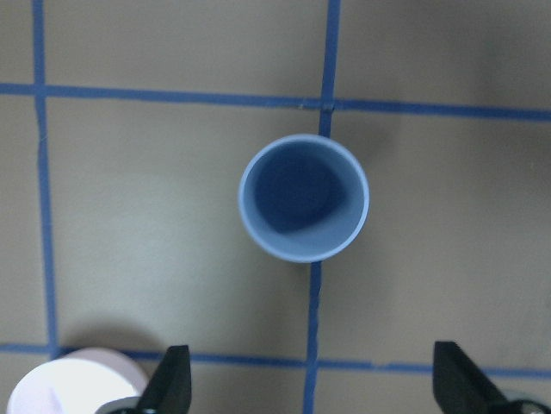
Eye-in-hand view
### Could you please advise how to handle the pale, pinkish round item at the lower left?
Hold it gently by its sides and avoid squeezing it too hard.

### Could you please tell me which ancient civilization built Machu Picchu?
The Inca

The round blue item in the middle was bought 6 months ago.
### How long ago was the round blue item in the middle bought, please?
6 months ago

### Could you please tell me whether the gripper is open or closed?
The gripper is open, with its fingers spread wide apart.

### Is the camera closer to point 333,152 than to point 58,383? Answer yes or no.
Yes.

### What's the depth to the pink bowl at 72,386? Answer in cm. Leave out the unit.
37.0

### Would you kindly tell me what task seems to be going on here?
Probably picking up or moving cups

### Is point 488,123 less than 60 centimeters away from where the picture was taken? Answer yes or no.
Yes.

